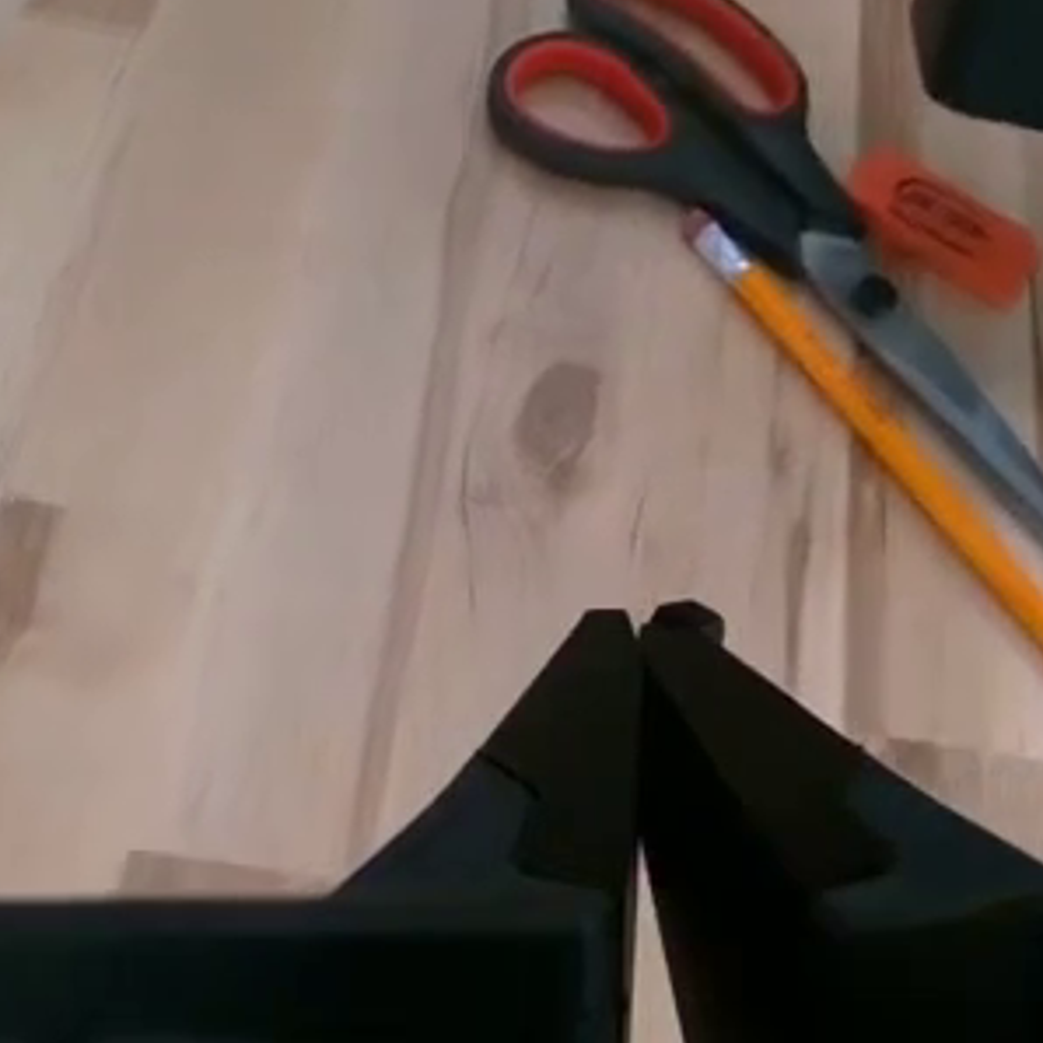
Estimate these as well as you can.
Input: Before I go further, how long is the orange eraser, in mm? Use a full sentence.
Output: The true length of the orange eraser, not its pixel size, is 49 millimeters.
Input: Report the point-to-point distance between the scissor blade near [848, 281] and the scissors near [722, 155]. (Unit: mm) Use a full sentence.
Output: The scissor blade near [848, 281] and the scissors near [722, 155] sit about 43 millimeters from each other.
